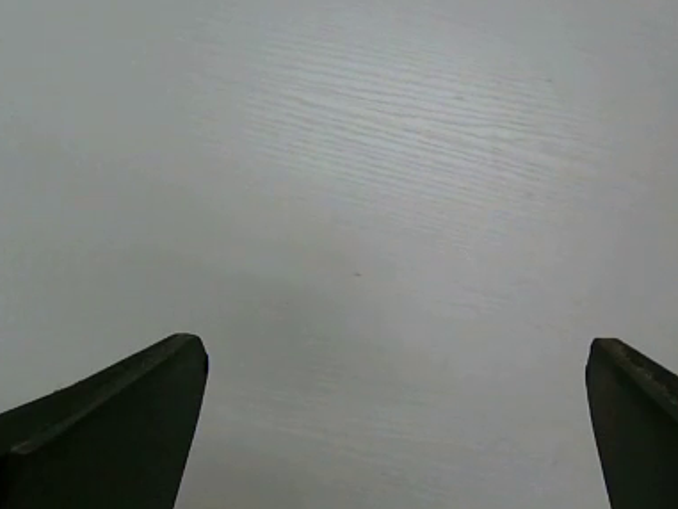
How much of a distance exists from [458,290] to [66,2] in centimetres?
27.3

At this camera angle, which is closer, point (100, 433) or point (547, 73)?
point (100, 433)

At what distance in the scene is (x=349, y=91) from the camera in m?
0.416

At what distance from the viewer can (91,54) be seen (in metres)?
0.410

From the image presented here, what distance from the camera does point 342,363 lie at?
0.413 m

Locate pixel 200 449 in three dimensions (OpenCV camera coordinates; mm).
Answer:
(-79, 111, 409)

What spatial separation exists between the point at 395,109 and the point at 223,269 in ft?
0.447

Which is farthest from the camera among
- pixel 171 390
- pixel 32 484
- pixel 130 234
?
pixel 130 234

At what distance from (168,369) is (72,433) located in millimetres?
35

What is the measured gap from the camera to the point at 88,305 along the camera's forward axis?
1.337 feet

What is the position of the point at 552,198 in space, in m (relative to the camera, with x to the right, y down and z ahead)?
(0.129, -0.034, 0.420)

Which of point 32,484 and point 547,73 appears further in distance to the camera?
point 547,73

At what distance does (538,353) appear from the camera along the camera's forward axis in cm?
41.8

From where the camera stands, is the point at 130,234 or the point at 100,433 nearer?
the point at 100,433

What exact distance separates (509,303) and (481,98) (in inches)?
4.88

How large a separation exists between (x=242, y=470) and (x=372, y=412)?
0.267 ft

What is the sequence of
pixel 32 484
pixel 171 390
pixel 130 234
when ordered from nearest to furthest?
pixel 32 484
pixel 171 390
pixel 130 234

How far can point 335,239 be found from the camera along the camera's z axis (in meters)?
0.414

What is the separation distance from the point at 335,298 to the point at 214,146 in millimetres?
110

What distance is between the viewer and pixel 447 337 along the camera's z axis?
0.416 m

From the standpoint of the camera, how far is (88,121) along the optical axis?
409 mm

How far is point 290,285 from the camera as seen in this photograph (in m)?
0.412

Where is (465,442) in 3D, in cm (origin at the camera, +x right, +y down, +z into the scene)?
(7.5, 11.3, 41.6)
